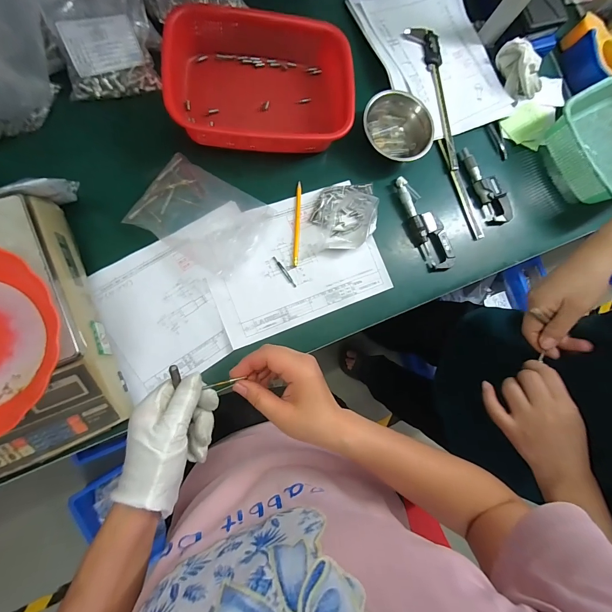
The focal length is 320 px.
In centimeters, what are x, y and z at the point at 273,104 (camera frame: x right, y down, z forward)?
(-5.6, -34.7, 55.4)

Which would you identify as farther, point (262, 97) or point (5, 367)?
point (262, 97)

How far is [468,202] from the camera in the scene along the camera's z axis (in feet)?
1.97

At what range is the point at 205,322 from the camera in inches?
19.81

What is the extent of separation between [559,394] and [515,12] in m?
0.65

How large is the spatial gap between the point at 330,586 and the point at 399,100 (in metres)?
0.63

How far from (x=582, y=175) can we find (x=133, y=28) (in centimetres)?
79.2

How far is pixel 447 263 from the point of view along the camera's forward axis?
57.5cm

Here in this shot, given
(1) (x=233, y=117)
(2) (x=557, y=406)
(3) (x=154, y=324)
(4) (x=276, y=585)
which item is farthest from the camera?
(1) (x=233, y=117)

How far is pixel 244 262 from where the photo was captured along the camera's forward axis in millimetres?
517

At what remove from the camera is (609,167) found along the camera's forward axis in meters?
0.67

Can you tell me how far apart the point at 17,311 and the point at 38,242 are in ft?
0.28

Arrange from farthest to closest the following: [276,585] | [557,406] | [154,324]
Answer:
[154,324]
[557,406]
[276,585]

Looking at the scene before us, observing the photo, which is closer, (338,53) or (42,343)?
(42,343)

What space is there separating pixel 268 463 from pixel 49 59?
659 millimetres

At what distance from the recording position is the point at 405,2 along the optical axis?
1.970 ft

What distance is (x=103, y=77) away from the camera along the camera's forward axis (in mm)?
487

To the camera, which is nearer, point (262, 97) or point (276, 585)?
point (276, 585)

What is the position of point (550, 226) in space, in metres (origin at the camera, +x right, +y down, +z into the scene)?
(0.479, -0.154, 0.627)

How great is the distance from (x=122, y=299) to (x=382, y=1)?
70.1cm

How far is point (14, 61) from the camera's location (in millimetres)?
418

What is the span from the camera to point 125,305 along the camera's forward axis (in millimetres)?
484

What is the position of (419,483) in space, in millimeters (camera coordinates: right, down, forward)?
(108, 170, 302)
